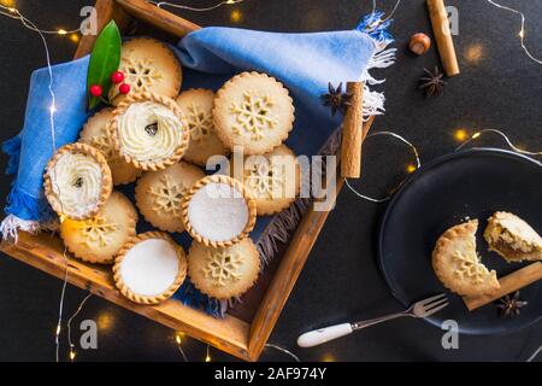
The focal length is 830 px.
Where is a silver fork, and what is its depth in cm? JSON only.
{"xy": [351, 327], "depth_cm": 77.7}
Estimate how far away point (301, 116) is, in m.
0.72
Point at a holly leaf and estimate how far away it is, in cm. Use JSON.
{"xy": [104, 60], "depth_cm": 68.8}
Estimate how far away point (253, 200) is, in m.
0.69
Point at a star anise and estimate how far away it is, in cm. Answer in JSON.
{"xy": [336, 99], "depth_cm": 68.2}
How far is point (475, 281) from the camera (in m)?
0.75
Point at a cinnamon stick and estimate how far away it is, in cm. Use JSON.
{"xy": [353, 133], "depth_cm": 67.8}
